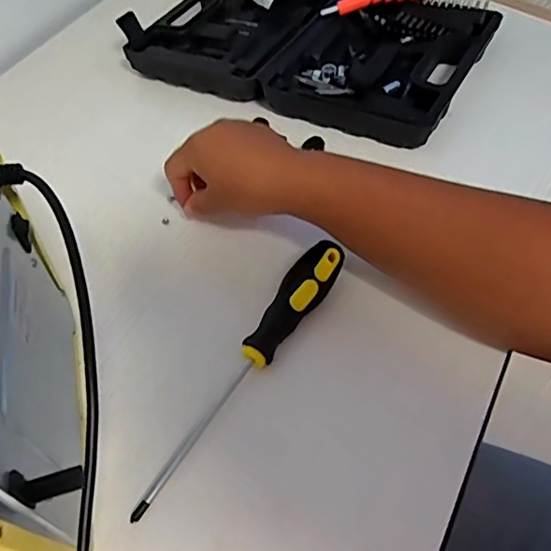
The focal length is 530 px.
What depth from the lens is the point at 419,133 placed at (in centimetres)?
47.2

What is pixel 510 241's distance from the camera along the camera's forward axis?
0.32m

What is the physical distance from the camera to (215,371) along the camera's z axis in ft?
1.14

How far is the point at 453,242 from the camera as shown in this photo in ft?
1.09

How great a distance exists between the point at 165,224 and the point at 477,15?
38.9 cm

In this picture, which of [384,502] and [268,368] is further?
[268,368]

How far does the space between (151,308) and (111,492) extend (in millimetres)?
129

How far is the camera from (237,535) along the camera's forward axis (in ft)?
0.96

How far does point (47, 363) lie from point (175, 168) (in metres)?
0.19

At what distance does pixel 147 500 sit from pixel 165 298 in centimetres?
14.2

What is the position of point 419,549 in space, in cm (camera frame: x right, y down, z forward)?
(7.7, 14.9, 28.9)

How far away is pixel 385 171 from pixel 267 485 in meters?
0.21

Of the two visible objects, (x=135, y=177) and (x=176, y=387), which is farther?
(x=135, y=177)

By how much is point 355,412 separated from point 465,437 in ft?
0.21

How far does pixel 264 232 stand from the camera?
0.43 m

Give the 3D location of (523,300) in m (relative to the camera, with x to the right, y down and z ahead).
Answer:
(0.141, 0.015, 0.320)

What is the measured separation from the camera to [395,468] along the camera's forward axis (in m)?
0.32

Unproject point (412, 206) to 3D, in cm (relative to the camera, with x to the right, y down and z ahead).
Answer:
(8.2, -4.2, 33.8)

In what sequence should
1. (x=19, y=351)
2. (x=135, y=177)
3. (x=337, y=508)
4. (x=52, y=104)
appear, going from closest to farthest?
(x=19, y=351) → (x=337, y=508) → (x=135, y=177) → (x=52, y=104)

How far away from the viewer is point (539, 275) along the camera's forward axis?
0.32m

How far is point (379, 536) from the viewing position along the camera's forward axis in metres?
0.29

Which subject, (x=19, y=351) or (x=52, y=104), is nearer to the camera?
(x=19, y=351)

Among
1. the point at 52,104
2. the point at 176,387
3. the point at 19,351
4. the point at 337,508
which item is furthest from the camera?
the point at 52,104
